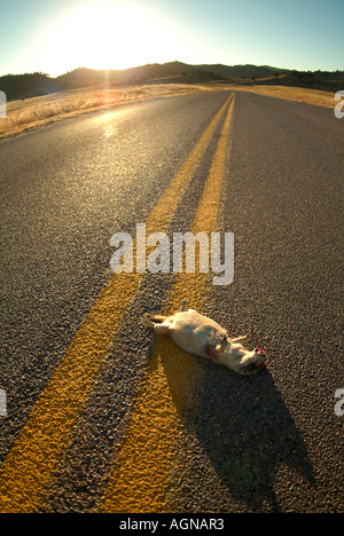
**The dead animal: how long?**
Lengthwise, the dead animal comes in at around 13 inches.

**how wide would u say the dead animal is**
Width-wise, the dead animal comes in at 4 inches.

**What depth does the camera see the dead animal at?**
The camera is separated from the dead animal by 34 inches.

